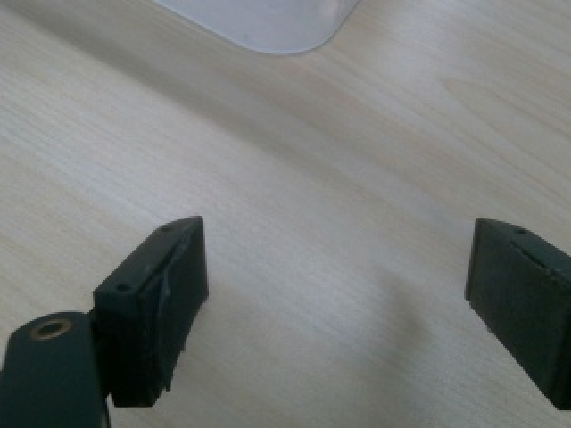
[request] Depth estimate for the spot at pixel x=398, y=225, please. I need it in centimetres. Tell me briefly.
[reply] Close to 13.0 cm.
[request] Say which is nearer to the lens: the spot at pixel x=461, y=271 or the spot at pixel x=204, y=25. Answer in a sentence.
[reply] It looks like the spot at pixel x=461, y=271 is nearer.
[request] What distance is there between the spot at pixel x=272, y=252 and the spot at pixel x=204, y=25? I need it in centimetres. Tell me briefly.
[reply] Roughly 9.8 cm.
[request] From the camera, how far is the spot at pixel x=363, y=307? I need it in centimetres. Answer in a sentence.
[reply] It's 11.9 cm away.
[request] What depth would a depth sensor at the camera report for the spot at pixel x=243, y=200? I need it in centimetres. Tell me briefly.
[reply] 12.8 cm from the camera.
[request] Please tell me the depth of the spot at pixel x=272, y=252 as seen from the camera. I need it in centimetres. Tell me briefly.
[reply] 12.3 cm or so.
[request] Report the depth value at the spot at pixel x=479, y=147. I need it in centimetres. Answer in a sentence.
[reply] The spot at pixel x=479, y=147 sits about 14.6 cm away.
